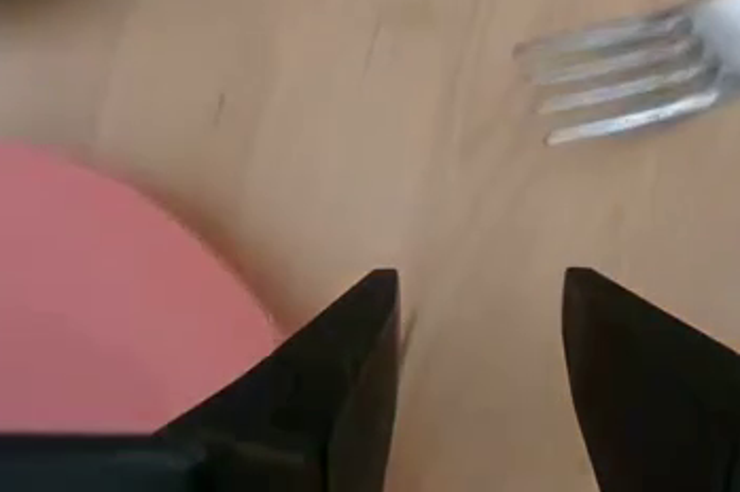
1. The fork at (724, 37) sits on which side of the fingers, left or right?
right
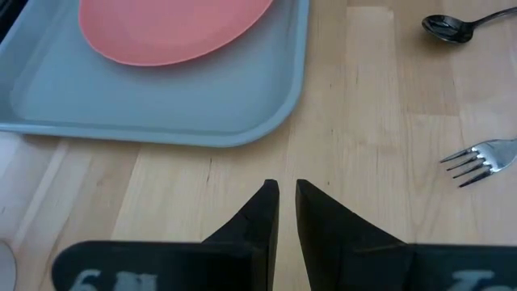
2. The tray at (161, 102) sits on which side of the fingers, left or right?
left
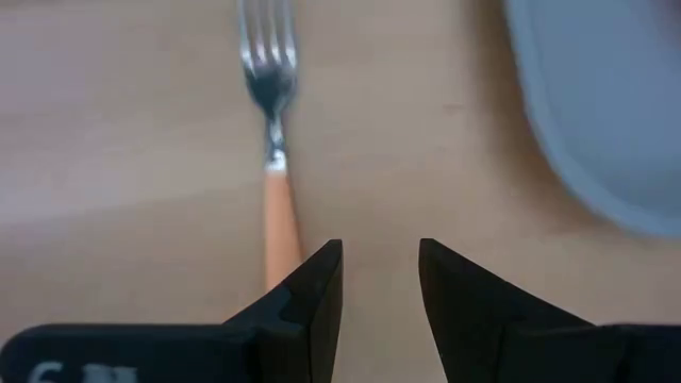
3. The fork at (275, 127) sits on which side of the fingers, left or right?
left
